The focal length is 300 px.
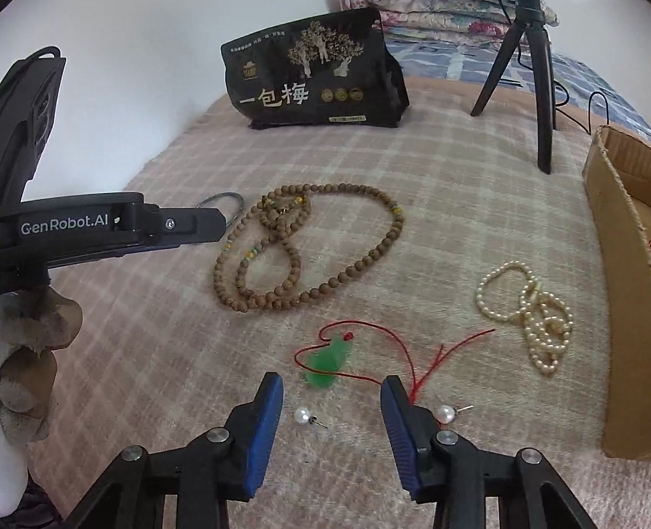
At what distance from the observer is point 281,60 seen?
30.3 centimetres

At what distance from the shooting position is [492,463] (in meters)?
0.059

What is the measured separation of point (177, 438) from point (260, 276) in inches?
4.90

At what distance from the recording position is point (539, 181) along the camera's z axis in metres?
0.205

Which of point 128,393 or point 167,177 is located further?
point 167,177

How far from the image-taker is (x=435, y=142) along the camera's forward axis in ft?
0.879

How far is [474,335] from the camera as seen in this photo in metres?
0.140

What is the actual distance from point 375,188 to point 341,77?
6.58 inches

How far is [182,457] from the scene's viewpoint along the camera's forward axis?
64 mm

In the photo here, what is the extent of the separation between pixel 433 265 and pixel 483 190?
0.311 feet

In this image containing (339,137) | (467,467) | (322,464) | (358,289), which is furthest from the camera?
(339,137)

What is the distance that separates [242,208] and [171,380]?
0.533 feet

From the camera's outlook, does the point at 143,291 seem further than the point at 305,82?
No

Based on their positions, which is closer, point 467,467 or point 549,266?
point 467,467

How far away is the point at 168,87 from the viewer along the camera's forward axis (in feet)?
1.458

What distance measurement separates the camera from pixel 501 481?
53 mm

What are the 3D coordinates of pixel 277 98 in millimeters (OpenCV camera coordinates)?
(-63, -222, 343)

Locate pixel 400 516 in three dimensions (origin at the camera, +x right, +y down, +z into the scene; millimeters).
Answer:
(34, 111, 93)

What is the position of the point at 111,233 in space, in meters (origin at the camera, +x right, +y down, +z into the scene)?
(-0.074, -0.014, 0.082)

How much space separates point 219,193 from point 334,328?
209 mm

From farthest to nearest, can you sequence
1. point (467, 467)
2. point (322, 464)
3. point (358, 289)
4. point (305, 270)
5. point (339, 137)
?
1. point (339, 137)
2. point (305, 270)
3. point (358, 289)
4. point (322, 464)
5. point (467, 467)

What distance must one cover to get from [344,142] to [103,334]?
12.33 inches

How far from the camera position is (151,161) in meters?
0.455
